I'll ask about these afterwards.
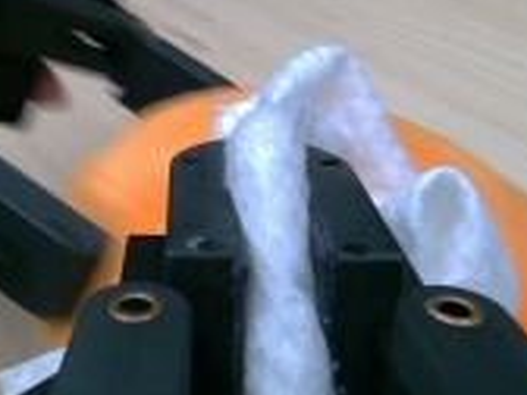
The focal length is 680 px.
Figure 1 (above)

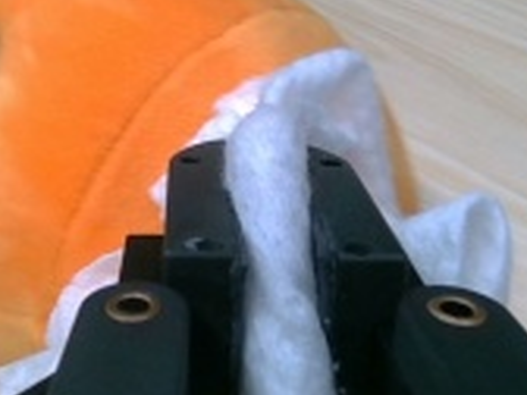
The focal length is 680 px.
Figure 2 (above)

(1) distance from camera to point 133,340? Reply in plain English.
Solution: It's about 6.5cm away.
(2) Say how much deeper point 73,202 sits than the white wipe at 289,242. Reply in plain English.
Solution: Point 73,202 is 2.5cm farther back.
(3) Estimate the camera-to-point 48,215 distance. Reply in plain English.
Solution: Looks like 11.1cm.
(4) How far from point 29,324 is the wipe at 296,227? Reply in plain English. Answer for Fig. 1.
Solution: Close to 19.3cm.
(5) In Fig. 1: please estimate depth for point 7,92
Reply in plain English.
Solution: Its depth is about 19.7cm.
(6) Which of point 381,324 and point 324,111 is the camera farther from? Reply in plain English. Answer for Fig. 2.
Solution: Point 324,111 lies farther out.
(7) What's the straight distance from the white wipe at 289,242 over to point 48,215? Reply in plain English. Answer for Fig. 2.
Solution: The distance is about 4.6cm.
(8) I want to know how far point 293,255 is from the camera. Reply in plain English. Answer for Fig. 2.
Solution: It's roughly 8.7cm from the lens.
